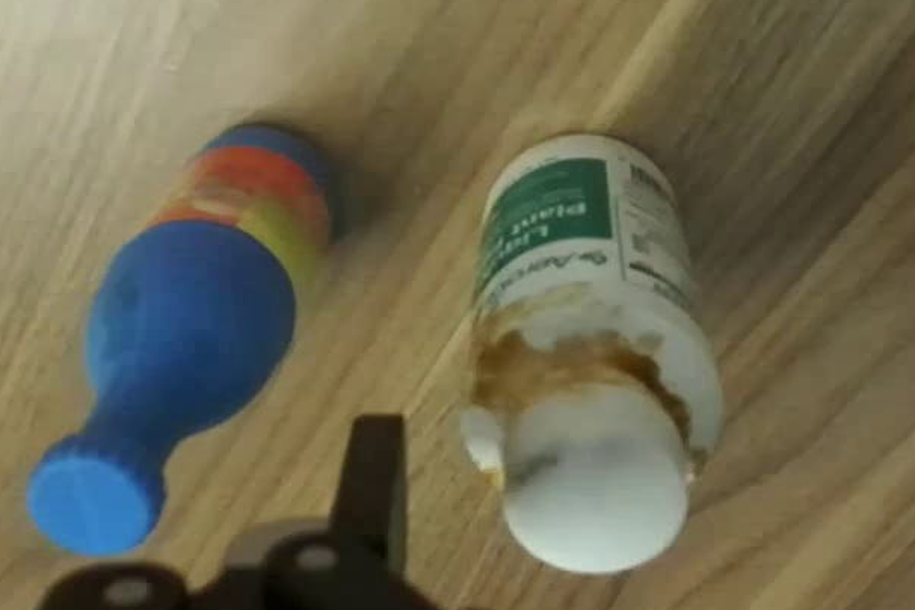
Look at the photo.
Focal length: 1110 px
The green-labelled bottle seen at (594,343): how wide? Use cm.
about 3.9 cm

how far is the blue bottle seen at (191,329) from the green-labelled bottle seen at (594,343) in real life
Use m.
about 0.062 m

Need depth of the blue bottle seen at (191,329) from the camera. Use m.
about 0.170 m

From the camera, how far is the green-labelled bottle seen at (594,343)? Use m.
about 0.166 m

